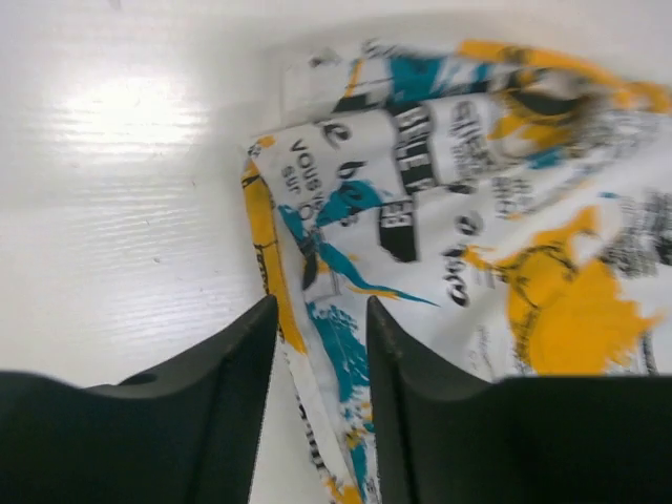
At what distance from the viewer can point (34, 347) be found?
20.9cm

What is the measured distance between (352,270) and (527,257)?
9.6cm

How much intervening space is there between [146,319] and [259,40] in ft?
0.493

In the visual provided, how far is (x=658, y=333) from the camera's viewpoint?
0.259 metres

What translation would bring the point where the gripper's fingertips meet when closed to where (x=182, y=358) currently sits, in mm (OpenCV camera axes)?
(-27, 5, -61)

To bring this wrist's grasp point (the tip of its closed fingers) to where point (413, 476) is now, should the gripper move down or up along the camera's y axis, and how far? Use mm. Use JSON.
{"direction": "down", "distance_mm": 19}

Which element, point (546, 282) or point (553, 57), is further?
point (546, 282)

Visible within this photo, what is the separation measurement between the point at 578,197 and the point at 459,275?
2.83 inches

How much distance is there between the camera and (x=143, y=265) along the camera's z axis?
20.7 centimetres

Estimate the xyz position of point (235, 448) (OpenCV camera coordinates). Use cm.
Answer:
(-2.2, 4.2, 8.9)

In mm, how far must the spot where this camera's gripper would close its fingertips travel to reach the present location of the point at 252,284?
84

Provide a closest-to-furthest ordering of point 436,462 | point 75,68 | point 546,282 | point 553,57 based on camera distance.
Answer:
point 436,462 → point 75,68 → point 553,57 → point 546,282

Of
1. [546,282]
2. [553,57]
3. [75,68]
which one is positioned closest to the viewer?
[75,68]

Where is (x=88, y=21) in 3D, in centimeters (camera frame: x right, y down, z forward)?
(-10.2, -9.7, 16.9)

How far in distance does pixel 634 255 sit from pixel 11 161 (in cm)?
32.2

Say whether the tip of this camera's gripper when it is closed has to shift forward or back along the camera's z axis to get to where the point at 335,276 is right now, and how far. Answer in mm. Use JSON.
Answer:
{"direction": "forward", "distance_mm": 64}

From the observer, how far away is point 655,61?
0.234 meters

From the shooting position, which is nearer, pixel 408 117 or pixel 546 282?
pixel 408 117

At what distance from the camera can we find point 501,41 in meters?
0.210

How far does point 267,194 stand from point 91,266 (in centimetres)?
9.4

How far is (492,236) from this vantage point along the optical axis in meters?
0.213

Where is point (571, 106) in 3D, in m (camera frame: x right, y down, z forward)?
(0.118, -0.075, 0.204)

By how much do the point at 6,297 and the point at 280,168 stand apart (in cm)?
14.7

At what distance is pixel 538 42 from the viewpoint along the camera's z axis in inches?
8.46

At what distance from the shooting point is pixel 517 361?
24.6 centimetres

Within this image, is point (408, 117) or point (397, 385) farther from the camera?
point (408, 117)

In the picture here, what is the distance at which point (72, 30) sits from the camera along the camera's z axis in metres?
0.169
